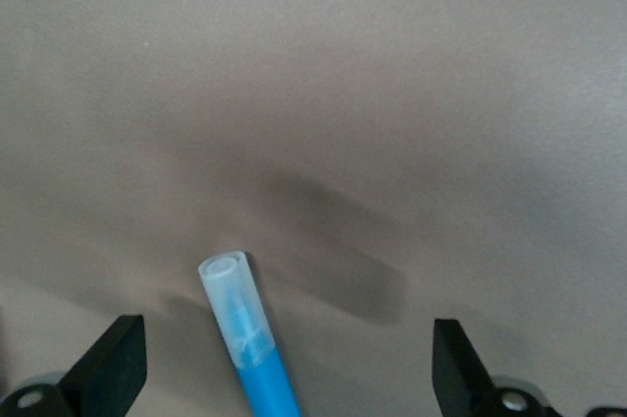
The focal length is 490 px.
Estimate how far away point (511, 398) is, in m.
0.104
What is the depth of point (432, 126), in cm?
14.5
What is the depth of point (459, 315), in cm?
16.3
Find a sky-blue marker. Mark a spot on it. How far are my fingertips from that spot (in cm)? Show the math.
Where the fingertips would meet: at (294, 330), depth ≈ 16.4 cm
Sky-blue marker: at (226, 276), depth ≈ 15.5 cm
Ahead = object depth − fingertip depth = 15.5 − 16.4 = -0.9 cm
Right of the fingertips ≈ -2.1 cm
Down from the fingertips ≈ -2.1 cm
Distance = √(ahead² + right² + down²) = √((-0.9)² + (-2.1)² + (-2.1)²) = 3.1 cm
